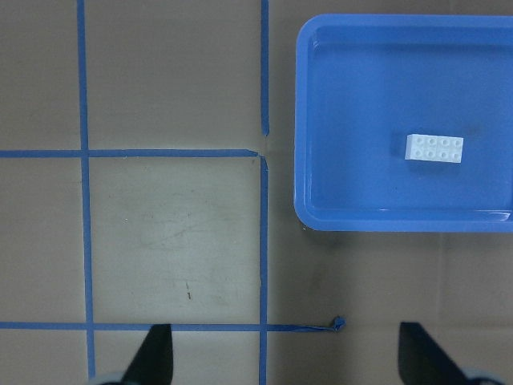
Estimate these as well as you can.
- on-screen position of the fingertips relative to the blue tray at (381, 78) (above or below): below
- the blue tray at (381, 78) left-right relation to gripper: right
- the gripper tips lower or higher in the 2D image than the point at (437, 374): higher
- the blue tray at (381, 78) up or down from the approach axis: up
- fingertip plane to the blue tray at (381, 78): 34.3 centimetres
